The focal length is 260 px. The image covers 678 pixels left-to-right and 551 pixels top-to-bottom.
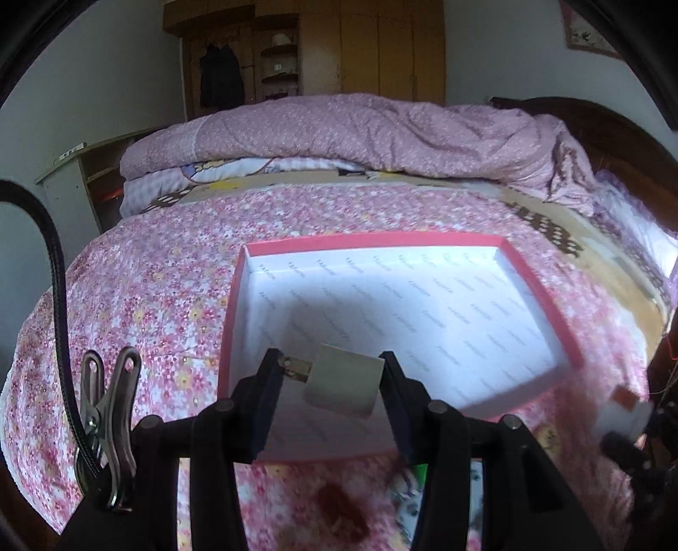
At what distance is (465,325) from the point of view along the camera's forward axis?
201 mm

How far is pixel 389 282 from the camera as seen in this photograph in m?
0.231

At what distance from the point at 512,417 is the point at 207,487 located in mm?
92

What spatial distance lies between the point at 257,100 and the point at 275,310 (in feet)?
10.663

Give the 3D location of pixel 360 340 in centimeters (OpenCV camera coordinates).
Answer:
(2.4, 3.7, 19.1)

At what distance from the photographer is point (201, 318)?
0.200 meters

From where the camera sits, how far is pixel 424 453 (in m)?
0.063

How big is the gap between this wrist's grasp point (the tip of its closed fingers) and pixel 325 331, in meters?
0.065

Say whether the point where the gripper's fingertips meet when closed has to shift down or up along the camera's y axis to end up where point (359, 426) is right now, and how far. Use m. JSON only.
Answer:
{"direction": "down", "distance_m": 0.051}

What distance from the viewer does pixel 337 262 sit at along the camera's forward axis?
0.243m

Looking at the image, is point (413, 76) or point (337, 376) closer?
point (337, 376)

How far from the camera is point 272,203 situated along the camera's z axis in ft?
1.314

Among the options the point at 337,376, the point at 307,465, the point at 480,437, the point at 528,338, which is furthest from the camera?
the point at 528,338

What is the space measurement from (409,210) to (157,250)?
15.37 inches

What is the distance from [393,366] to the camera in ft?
0.334

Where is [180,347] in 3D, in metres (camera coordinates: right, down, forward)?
(-0.118, 0.046, 0.180)

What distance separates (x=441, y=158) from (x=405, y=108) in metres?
0.205

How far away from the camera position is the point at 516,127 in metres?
0.476

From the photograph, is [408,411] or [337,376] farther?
[337,376]

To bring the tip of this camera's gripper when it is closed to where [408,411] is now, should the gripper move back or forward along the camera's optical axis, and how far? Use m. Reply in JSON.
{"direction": "back", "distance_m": 0.055}

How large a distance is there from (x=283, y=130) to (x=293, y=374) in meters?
0.661

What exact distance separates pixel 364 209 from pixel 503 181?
1.950 feet

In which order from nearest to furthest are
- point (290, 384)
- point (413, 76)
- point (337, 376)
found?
point (337, 376)
point (290, 384)
point (413, 76)

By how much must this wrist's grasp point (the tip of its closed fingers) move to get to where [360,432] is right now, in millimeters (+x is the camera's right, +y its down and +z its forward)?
(20, 54, 14)

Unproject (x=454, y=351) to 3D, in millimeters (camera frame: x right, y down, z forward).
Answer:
(100, 48, 184)

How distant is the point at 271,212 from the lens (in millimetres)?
374
